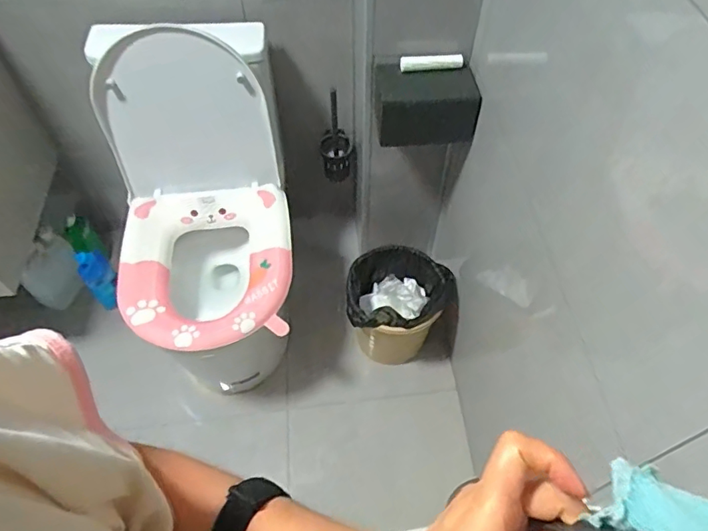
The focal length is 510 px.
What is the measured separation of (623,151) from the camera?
1214mm

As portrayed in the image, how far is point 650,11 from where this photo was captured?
99.5 cm

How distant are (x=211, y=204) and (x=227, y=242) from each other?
0.120 m

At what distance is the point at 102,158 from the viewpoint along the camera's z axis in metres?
1.365

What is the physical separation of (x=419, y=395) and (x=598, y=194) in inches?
28.45

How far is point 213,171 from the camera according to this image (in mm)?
1469

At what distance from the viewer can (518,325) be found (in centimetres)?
132.1

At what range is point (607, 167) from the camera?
1.236 m

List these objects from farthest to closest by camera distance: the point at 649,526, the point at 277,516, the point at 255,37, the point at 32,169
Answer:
the point at 32,169 > the point at 255,37 > the point at 277,516 > the point at 649,526

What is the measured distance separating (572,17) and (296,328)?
1.090m

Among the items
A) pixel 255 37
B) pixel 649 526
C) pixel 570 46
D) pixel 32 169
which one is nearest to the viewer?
pixel 649 526

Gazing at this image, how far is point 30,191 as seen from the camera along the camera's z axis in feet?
4.526

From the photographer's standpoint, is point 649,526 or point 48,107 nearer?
point 649,526

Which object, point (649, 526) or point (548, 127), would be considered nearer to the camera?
point (649, 526)

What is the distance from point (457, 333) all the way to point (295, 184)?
26.48 inches

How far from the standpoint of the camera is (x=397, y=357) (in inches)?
59.15

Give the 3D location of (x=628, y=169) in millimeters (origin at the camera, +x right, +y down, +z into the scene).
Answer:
(699, -244, 1234)

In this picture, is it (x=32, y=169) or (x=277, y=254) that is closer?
(x=277, y=254)

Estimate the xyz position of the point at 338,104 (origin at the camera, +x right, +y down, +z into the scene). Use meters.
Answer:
(-0.039, -0.422, 1.330)

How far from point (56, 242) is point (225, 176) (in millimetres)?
491

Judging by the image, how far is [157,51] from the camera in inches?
39.17

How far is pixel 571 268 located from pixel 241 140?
3.147 ft

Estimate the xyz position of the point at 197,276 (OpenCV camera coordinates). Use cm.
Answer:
(-40.9, 2.9, 138.4)
